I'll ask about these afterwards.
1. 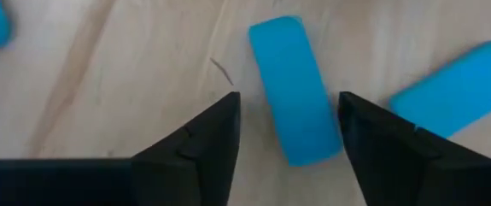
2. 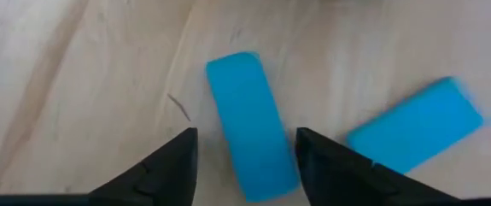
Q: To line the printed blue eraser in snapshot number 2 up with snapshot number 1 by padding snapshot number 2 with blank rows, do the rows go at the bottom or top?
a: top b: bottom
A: b
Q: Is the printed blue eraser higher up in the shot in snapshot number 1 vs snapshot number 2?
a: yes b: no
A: a
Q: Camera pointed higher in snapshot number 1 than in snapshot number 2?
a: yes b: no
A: b
